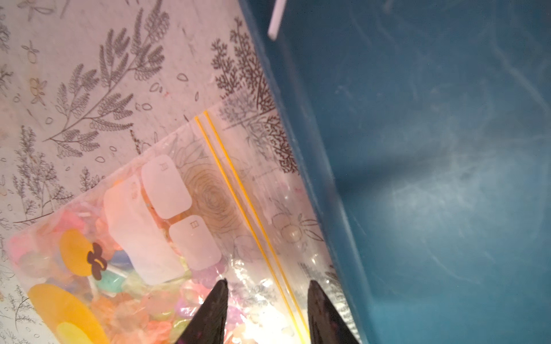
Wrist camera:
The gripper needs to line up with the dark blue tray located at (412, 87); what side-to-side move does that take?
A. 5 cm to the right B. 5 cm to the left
A
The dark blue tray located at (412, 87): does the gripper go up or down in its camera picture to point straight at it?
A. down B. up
B
